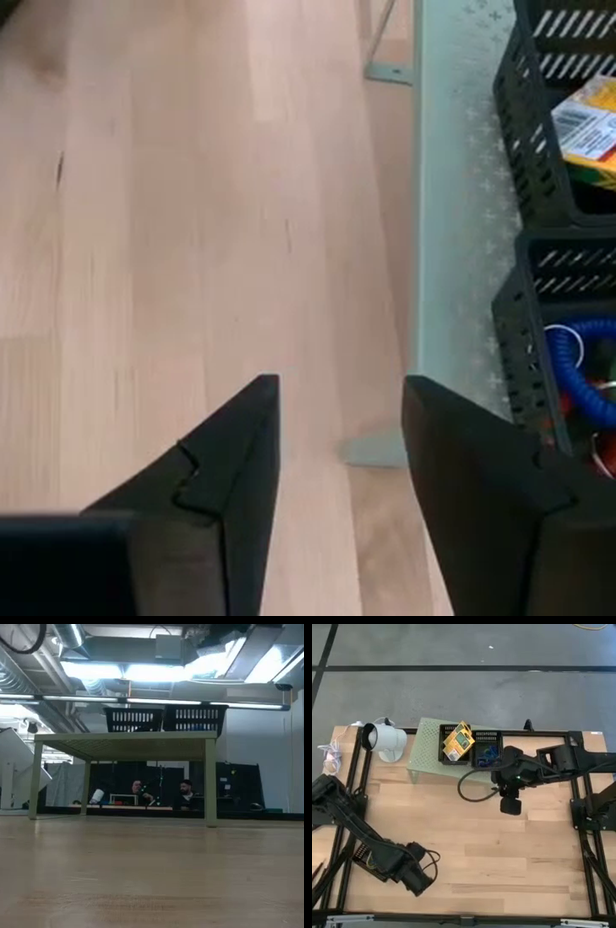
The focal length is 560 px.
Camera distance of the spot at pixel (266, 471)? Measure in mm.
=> It's 84 millimeters away.
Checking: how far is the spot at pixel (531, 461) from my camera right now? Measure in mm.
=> Roughly 70 millimeters.
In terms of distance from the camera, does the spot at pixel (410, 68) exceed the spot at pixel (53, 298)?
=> yes
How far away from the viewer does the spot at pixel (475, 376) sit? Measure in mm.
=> The spot at pixel (475, 376) sits about 247 millimeters away.
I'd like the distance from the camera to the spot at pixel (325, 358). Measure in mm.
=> The depth is 397 millimeters.
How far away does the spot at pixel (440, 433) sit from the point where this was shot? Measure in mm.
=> About 86 millimeters.
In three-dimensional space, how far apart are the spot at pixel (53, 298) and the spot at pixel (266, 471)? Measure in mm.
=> I get 339 millimeters.
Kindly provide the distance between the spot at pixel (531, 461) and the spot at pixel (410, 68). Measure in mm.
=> They're about 462 millimeters apart.
